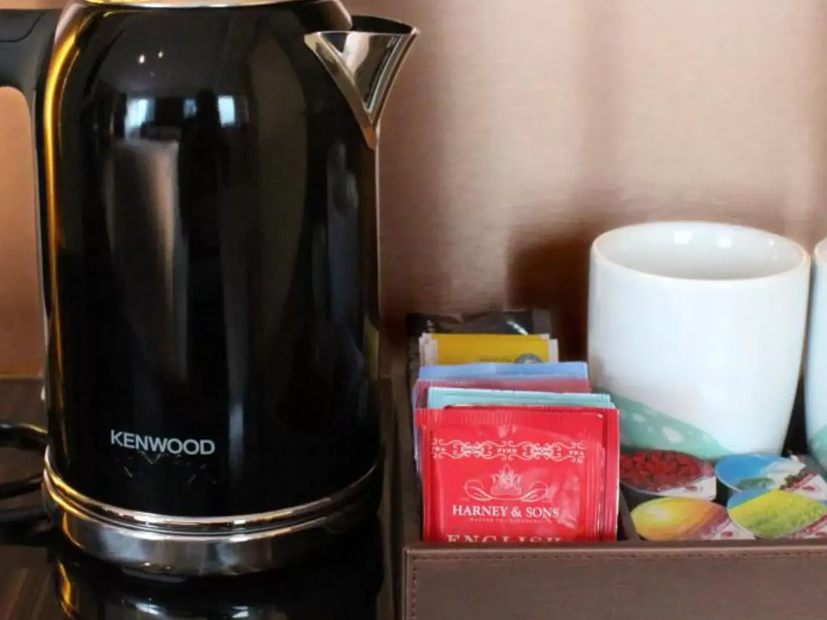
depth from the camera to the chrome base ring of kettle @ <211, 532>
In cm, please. 88.2 cm
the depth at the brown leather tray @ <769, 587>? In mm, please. 834 mm
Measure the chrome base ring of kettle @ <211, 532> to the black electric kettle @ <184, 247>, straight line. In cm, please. 11.7 cm
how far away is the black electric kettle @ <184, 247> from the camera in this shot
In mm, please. 855 mm
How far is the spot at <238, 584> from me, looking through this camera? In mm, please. 903 mm
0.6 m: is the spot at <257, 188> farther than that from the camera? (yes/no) yes
